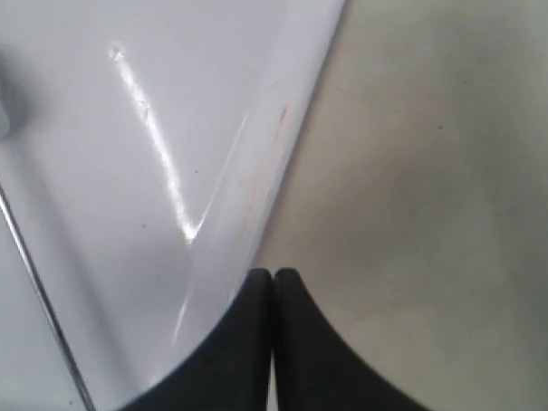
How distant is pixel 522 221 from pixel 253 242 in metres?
0.162

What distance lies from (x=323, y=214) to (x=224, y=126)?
0.056m

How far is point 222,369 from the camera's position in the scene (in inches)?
2.85

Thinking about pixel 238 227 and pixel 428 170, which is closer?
pixel 238 227

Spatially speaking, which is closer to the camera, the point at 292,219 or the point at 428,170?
the point at 292,219

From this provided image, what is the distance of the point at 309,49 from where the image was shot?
17.8 centimetres

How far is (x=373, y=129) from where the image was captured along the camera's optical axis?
19.7 centimetres

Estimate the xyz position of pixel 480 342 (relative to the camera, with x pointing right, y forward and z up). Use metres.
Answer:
(0.103, 0.230, -0.068)

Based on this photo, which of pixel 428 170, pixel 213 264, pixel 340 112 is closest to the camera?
pixel 213 264

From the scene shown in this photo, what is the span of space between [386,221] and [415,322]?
0.049m

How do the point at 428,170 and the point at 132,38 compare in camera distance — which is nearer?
the point at 132,38

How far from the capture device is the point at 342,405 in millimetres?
63

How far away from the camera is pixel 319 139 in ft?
0.602

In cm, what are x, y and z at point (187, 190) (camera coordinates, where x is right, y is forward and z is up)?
(-3.1, 15.8, 0.5)

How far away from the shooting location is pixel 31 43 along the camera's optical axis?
134 millimetres

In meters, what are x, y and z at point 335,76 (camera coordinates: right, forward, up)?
(0.026, 0.187, 0.055)

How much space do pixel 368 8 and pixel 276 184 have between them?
92 millimetres

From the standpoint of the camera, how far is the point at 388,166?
7.92 inches

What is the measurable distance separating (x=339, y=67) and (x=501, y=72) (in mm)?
105

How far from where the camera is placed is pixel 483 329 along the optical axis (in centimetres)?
23.1

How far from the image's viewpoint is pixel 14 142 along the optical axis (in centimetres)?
13.4

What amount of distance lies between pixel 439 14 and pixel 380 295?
138 millimetres

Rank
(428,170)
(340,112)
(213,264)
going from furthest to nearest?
(428,170)
(340,112)
(213,264)
